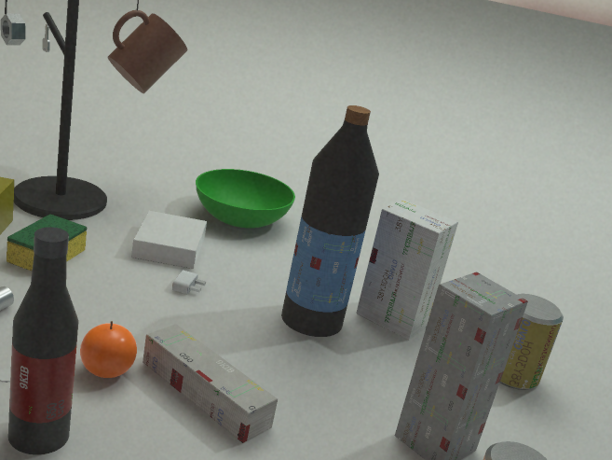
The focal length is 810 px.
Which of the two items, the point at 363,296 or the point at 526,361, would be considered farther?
the point at 363,296

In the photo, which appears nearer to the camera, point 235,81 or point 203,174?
point 203,174

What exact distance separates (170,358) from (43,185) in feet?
1.784

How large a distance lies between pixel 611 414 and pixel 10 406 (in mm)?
749

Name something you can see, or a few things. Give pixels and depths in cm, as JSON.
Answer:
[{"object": "bottle", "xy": [44, 352], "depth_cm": 75.5}, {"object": "mug", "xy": [145, 50], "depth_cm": 127.8}, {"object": "nut", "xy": [12, 29], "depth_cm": 113.9}]

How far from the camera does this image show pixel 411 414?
0.914 meters

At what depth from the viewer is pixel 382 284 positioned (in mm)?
1142

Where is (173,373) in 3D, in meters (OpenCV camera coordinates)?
(-0.153, 0.166, 0.937)

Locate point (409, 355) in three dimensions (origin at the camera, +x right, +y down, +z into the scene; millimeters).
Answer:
(142, 171, 1106)

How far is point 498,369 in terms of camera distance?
88.5 centimetres

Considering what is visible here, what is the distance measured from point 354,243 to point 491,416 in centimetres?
27.8

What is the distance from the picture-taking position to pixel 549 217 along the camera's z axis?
5.586ft

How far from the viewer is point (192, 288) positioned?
3.737 feet

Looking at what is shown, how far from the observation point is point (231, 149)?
171.3cm

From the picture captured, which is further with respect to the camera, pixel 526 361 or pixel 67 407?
pixel 526 361

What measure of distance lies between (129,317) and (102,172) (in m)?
0.492

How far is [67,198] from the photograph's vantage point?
131.6 centimetres

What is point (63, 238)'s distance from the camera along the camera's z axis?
0.734 metres
